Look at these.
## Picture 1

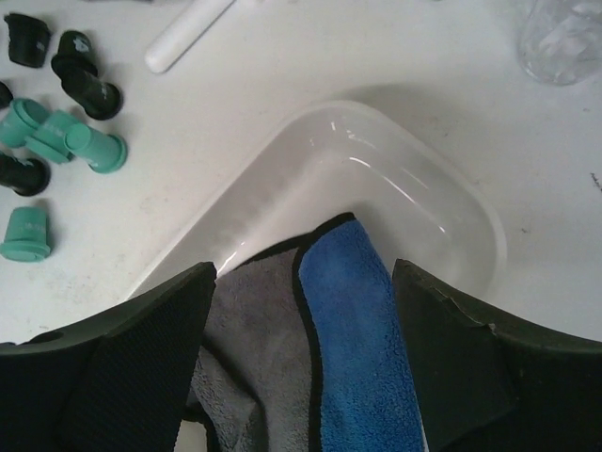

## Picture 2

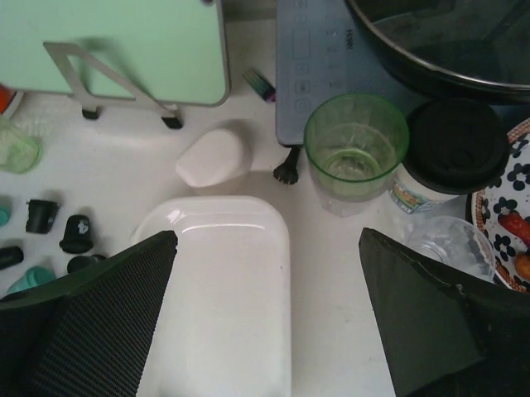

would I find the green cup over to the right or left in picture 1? left
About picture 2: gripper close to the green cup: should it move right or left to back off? left
